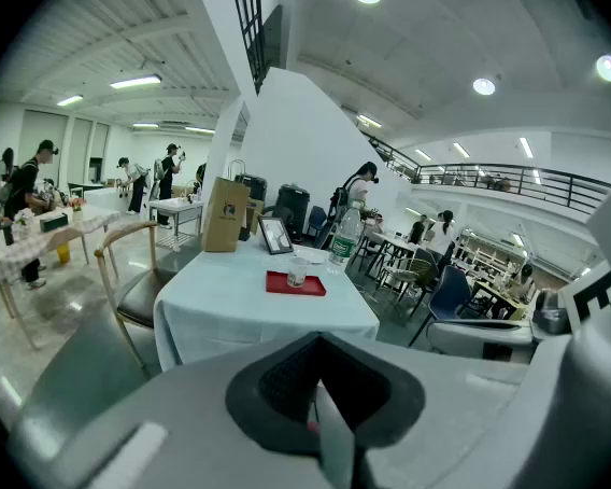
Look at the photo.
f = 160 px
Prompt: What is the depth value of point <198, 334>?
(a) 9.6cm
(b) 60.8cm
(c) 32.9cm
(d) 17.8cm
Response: (c) 32.9cm

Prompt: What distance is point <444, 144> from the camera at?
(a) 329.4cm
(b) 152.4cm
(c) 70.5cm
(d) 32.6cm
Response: (a) 329.4cm

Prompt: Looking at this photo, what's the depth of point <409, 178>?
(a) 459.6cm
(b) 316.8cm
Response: (a) 459.6cm

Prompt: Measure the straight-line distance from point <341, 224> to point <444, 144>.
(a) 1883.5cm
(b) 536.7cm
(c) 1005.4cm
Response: (b) 536.7cm

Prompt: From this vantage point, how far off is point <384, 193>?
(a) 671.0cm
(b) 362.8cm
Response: (b) 362.8cm

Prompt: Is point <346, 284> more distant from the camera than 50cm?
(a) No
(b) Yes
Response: (b) Yes

